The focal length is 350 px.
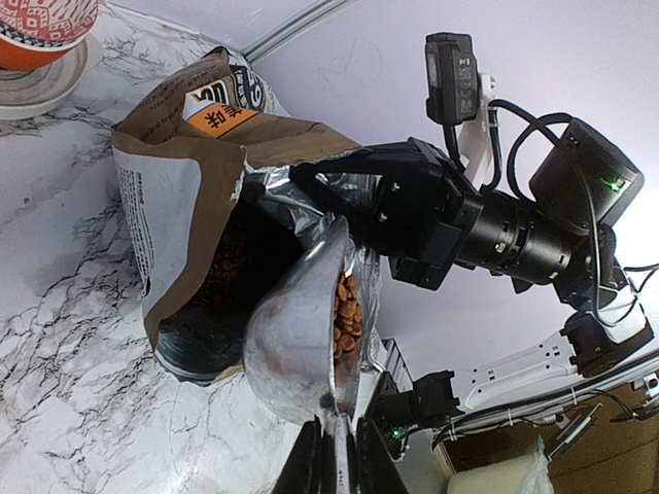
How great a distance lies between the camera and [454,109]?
0.569 feet

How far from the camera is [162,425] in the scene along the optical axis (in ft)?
0.764

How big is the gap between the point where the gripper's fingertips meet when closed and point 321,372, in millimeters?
21

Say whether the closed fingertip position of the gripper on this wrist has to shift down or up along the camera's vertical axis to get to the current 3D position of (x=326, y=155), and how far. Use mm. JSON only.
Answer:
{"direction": "up", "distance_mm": 108}

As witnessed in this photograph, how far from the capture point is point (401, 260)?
0.200 m

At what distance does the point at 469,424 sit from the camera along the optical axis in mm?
738

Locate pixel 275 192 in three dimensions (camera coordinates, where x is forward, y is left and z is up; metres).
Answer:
(0.207, 0.037, 0.037)

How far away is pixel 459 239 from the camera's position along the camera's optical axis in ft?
0.592

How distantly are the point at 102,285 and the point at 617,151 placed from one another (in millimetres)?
388

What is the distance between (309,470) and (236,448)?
0.903 ft

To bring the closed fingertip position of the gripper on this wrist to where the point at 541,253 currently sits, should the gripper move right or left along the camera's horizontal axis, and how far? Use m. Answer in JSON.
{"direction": "right", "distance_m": 0.141}

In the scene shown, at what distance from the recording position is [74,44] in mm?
194

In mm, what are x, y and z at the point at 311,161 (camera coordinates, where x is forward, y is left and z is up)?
(185, 13, 51)

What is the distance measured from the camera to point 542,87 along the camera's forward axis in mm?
548

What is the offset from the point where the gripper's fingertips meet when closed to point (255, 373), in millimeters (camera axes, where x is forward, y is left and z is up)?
(11, 26, 15)

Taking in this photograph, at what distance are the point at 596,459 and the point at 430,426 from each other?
3.170 meters

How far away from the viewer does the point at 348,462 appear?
7.5 centimetres

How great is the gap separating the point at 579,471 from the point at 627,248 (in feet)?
10.063

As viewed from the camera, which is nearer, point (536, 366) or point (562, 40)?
point (536, 366)

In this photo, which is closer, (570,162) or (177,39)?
(570,162)

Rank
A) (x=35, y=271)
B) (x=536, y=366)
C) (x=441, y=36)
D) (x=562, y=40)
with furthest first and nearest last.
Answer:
(x=562, y=40), (x=536, y=366), (x=35, y=271), (x=441, y=36)

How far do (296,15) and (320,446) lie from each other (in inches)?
31.10

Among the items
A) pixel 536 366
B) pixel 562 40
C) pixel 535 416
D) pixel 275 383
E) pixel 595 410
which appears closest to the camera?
pixel 275 383

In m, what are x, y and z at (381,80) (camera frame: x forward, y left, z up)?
(0.644, -0.092, 0.352)

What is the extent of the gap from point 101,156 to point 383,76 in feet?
1.828

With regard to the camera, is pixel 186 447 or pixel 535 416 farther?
pixel 535 416

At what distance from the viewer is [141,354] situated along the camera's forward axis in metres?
0.246
